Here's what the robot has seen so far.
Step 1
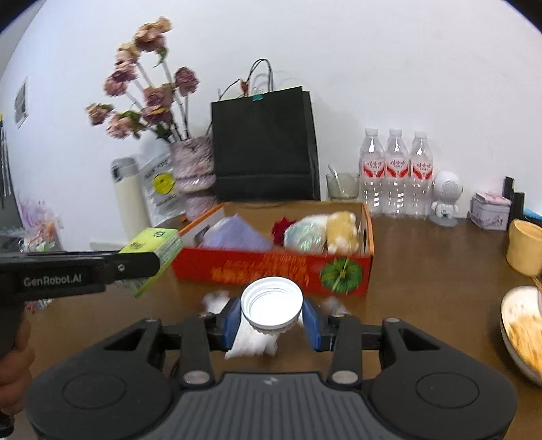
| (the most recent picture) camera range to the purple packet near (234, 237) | 44.8 centimetres |
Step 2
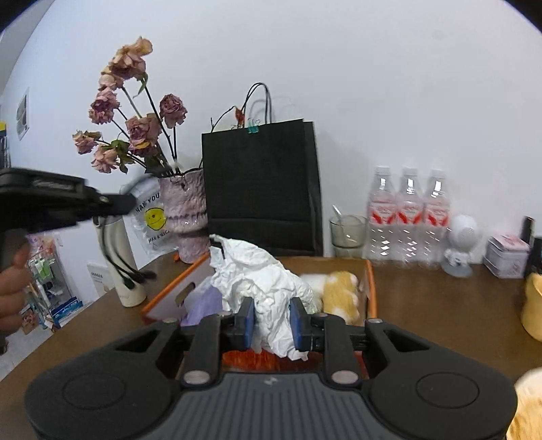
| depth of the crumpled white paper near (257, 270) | 14.7 centimetres |
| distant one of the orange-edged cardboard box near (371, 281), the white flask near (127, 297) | The white flask |
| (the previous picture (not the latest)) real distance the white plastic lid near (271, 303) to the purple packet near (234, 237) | 31.4 centimetres |
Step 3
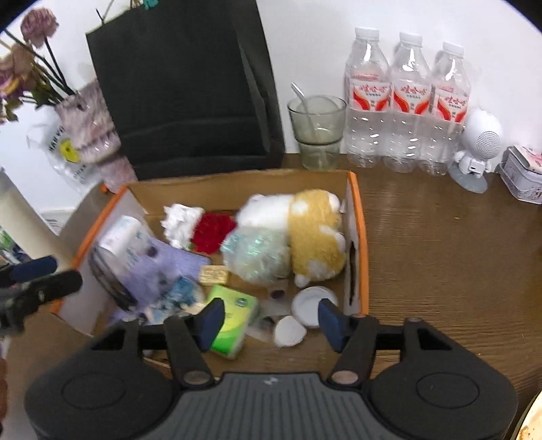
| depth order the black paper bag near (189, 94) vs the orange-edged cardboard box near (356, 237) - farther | The black paper bag |
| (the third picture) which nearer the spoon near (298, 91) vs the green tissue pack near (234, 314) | The green tissue pack |
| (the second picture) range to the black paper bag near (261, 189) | 51.0 centimetres |
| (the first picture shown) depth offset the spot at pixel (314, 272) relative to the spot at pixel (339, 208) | -17.4 centimetres |
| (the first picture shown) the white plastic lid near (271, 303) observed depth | 14.4 centimetres |
